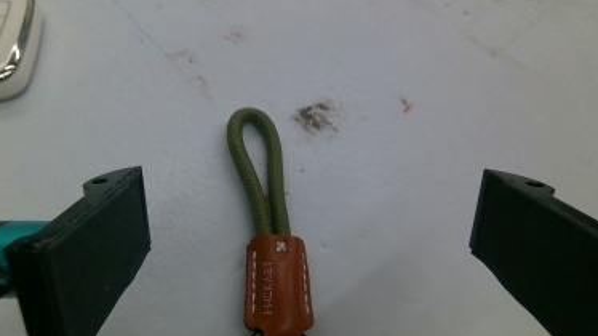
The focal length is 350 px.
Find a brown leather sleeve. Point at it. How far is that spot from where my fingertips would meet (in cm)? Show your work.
Where the fingertips would meet: pixel (304, 186), depth ≈ 11.4 cm
Brown leather sleeve: pixel (279, 306), depth ≈ 12.0 cm
Forward = object depth - fingertip depth = 12.0 - 11.4 = 0.6 cm
Right of the fingertips ≈ -0.8 cm
Down from the fingertips ≈ 4.2 cm
Distance = √(forward² + right² + down²) = √(0.6² + (-0.8)² + 4.2²) = 4.3 cm
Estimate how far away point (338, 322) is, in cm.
13.1
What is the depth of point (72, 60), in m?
0.182
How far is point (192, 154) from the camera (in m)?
0.161
